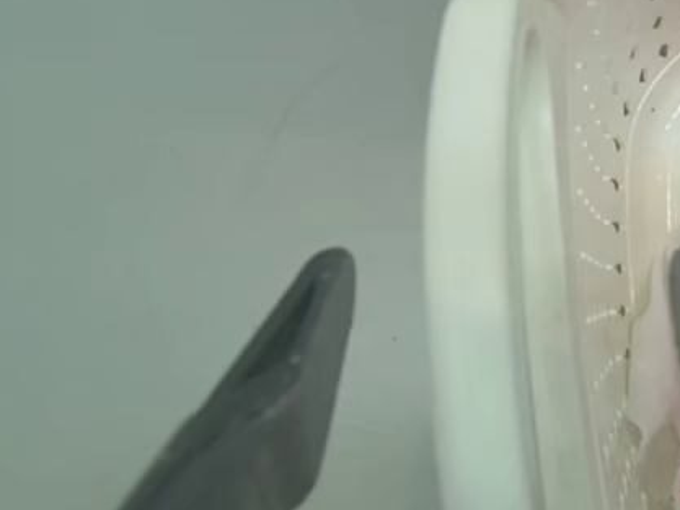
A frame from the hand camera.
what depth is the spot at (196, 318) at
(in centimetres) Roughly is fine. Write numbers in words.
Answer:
twenty-nine centimetres
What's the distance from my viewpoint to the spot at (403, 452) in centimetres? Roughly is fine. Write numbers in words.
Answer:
twenty-six centimetres
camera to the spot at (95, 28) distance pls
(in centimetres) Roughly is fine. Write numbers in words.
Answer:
thirty-one centimetres
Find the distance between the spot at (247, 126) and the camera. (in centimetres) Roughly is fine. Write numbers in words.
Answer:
twenty-nine centimetres
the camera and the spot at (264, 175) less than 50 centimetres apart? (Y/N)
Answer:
Y
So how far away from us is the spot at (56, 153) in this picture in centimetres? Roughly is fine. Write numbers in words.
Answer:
thirty-one centimetres
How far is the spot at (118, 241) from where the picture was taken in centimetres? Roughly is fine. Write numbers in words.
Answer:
thirty centimetres
